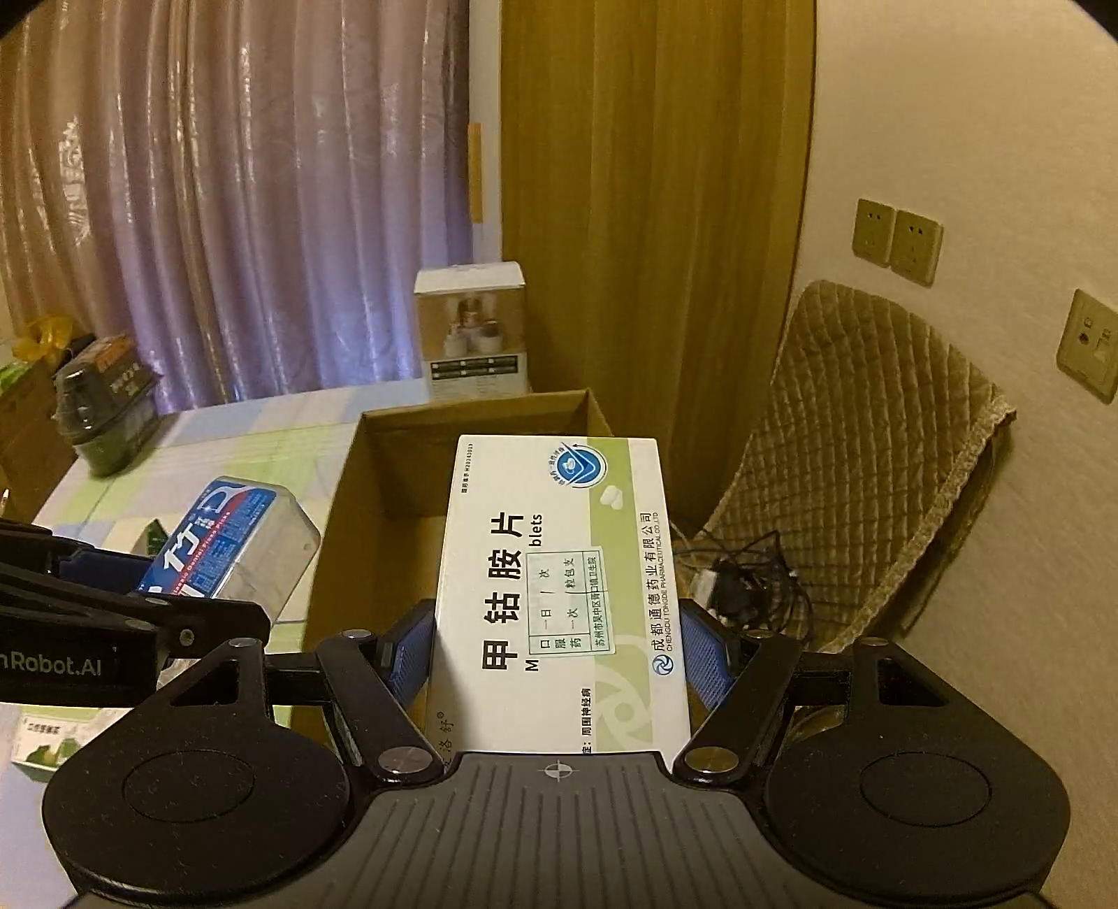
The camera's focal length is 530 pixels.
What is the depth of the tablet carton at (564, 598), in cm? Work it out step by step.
Physical size ≈ 6.4 cm
Edge pixels: (437, 595), (677, 601)
Size in the image = sqrt((677 - 437)^2 + (601 - 595)^2) = 240 px
Distance from the camera = focal length * physical size / size in the image = 530 * 6.4 / 240 = 14.1 cm
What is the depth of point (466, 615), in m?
0.131
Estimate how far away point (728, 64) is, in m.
0.571
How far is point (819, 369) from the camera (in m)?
0.700
